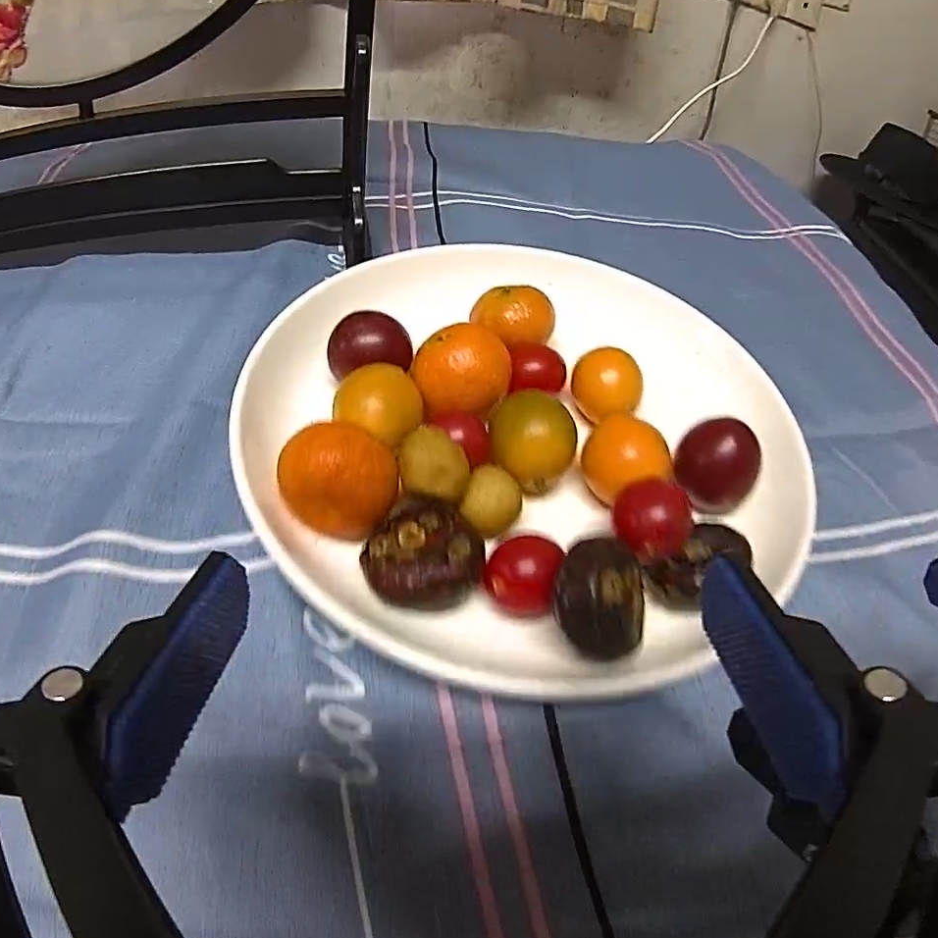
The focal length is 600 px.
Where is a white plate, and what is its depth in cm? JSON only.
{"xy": [697, 369], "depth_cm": 31.0}
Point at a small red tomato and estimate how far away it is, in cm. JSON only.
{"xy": [522, 568], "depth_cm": 19.4}
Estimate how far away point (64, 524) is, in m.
0.209
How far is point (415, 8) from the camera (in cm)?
84.9
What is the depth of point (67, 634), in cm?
17.6
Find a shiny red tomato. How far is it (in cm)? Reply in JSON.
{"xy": [462, 427], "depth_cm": 23.7}
